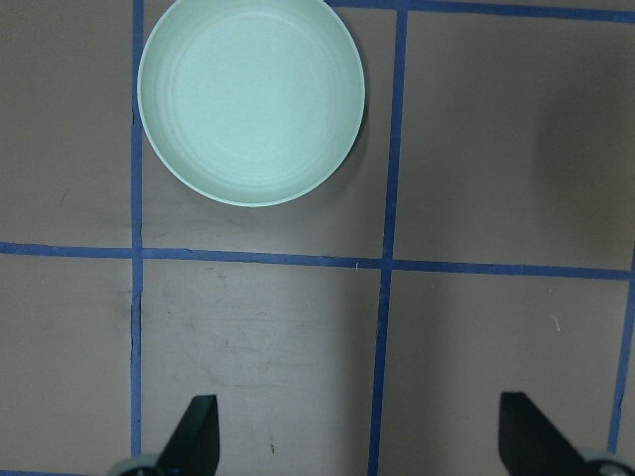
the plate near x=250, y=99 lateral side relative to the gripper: Left
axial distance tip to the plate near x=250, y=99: 11.2 in
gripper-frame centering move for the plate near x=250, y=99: 3.0 in left, 6.2 in up
